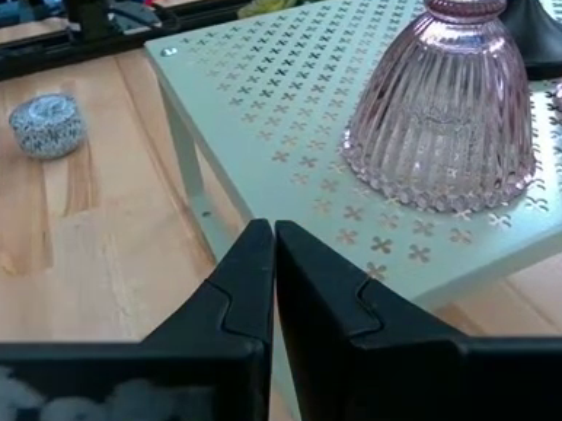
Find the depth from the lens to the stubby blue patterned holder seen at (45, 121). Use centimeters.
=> Close to 41.5 cm.
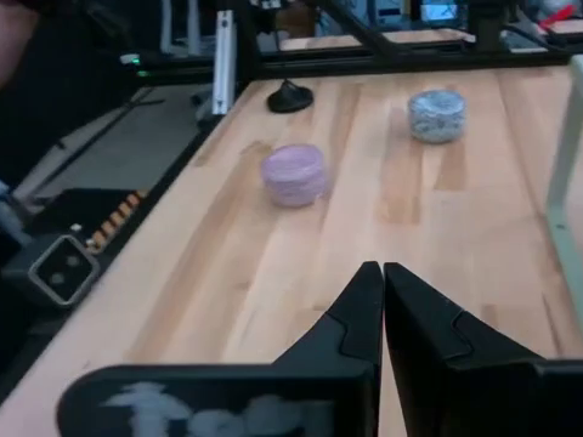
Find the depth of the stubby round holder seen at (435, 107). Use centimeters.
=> Close to 42.1 cm.
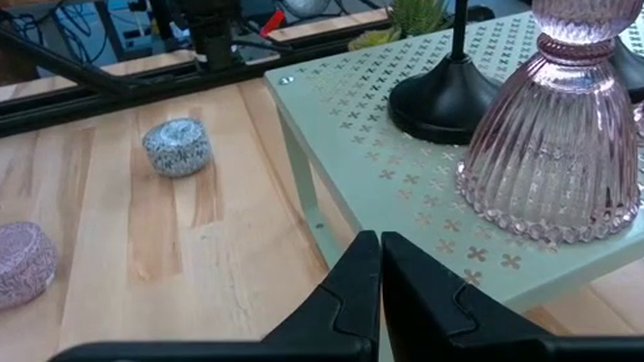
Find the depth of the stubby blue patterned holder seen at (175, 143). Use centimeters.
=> Close to 41.5 cm.
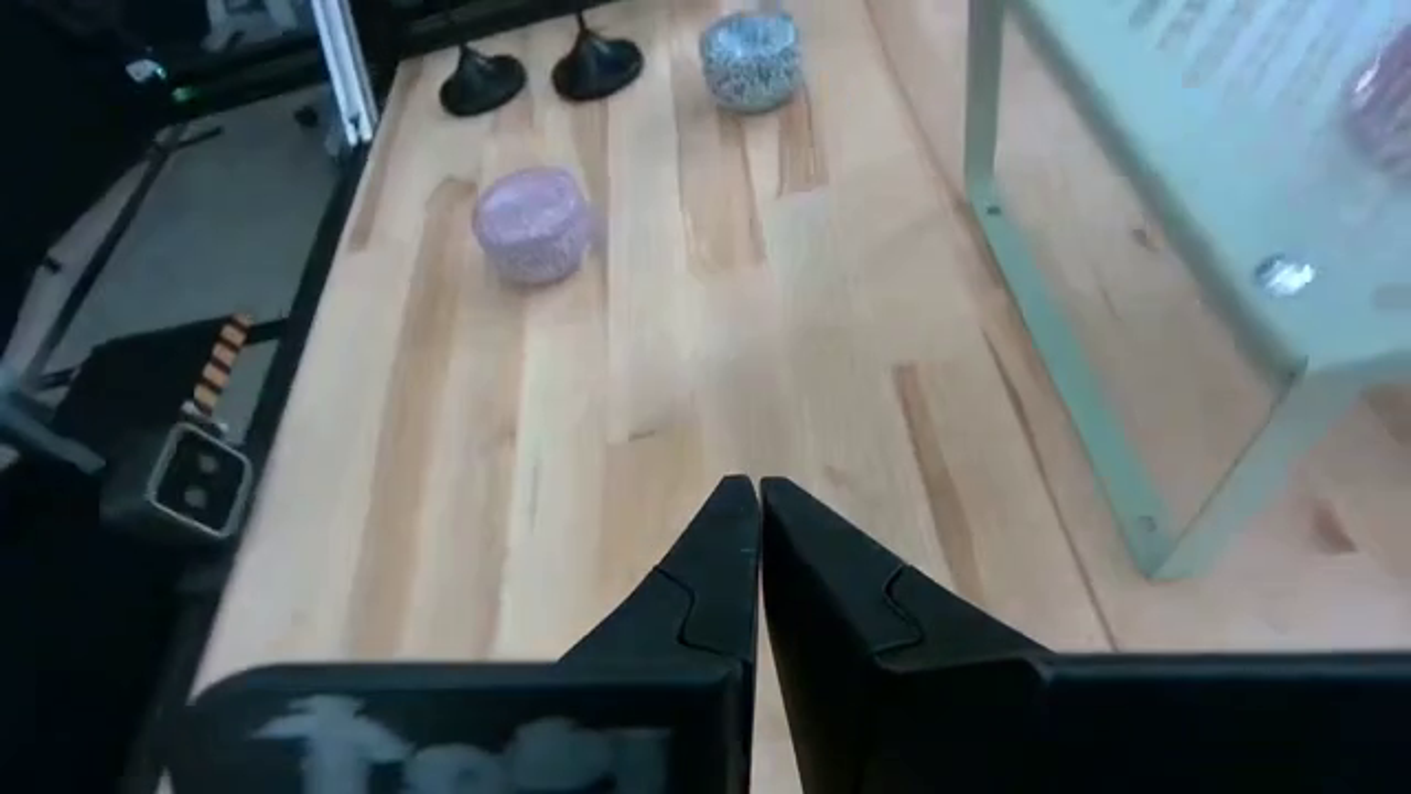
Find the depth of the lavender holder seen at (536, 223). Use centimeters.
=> Close to 37.4 cm.
